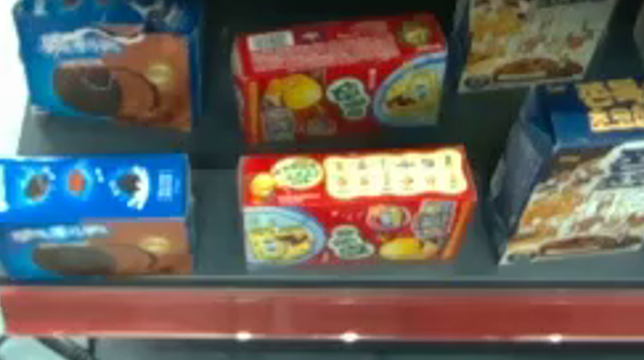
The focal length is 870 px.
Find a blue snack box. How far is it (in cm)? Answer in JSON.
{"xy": [112, 59], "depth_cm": 63.3}
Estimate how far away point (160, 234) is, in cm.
55.0
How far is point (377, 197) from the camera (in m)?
0.541
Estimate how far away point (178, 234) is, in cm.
55.0
